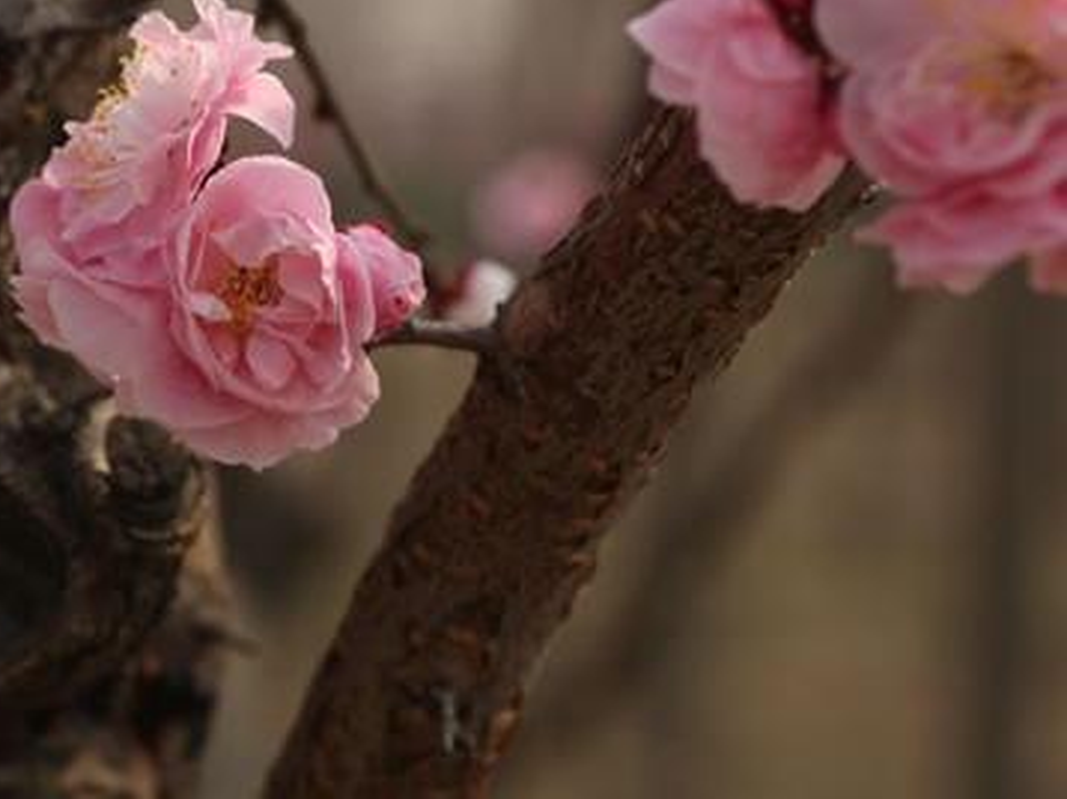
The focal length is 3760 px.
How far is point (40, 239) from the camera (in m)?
0.394
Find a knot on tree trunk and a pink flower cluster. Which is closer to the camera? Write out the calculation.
Knot on tree trunk: at (31, 547), depth: about 47.5 cm
Pink flower cluster: at (207, 251), depth: about 38.8 cm
Compare the depths: 38.8 < 47.5
Answer: pink flower cluster
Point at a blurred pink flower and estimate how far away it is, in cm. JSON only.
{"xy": [743, 84], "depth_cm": 35.5}
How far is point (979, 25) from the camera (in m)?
0.347
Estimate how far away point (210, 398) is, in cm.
38.9
